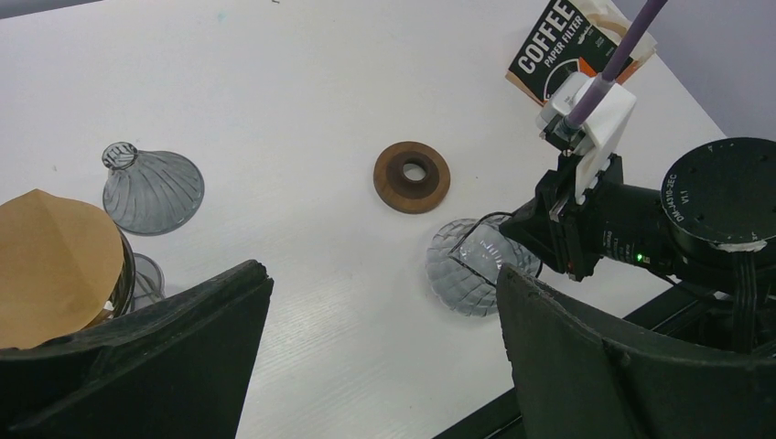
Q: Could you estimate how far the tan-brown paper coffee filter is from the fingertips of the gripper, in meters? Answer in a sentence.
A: The Euclidean distance from the gripper fingertips to the tan-brown paper coffee filter is 0.225 m.
